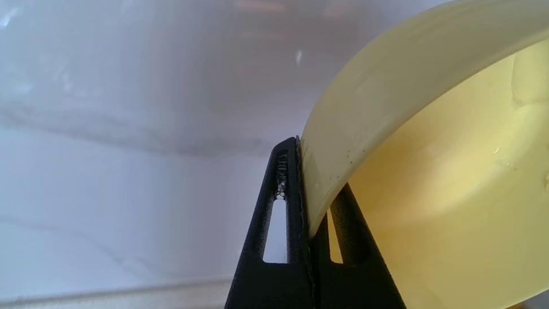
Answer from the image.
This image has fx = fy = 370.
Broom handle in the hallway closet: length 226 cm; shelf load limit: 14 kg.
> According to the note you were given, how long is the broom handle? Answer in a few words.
226 cm
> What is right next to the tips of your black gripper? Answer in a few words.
The rim of a yellow bowl
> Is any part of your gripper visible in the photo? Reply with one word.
Yes
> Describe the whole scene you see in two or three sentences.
A black gripper reaches up from the bottom of the view, with its tips at the rim of a pale yellow bowl on the right. Behind them is a shiny whitish surface with faint grey veins, like marble. A pale strip runs along the lower left of the view.
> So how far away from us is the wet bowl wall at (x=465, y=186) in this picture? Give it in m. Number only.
0.170
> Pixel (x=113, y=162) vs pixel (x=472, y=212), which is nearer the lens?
pixel (x=472, y=212)
